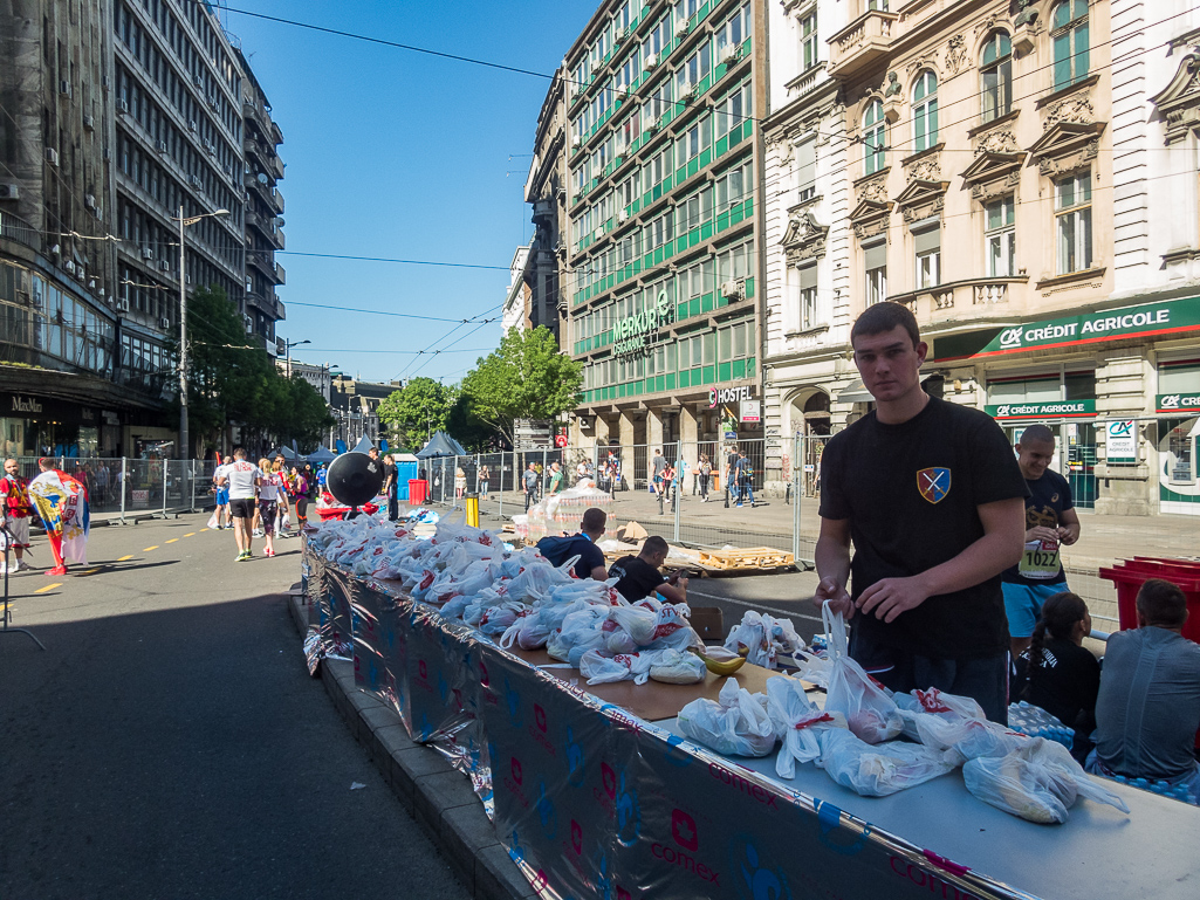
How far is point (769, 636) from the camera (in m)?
3.404
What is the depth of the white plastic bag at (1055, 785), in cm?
153.1
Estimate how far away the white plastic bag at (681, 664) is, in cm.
254.1
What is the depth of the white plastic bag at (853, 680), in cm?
190.5
